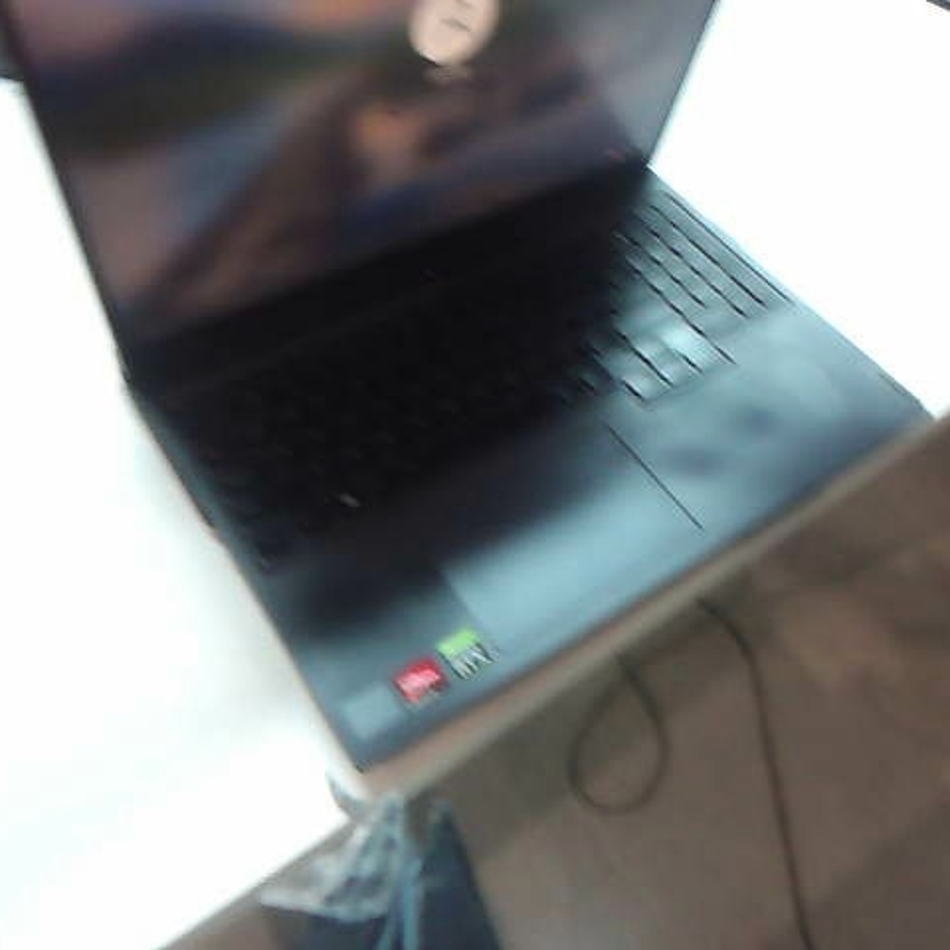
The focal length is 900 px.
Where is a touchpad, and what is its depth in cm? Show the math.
Location: (569, 533)
Opposite edges: (506, 457), (614, 614)
Apparent span = sqrt((614 - 506)^2 + (614 - 457)^2) = 191 px
True span: about 9.6 cm
Distance = focal length * true span / apparent span = 900 * 9.6 / 191 = 45.2 cm
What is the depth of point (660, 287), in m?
0.529
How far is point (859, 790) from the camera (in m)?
1.147
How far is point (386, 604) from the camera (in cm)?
39.5
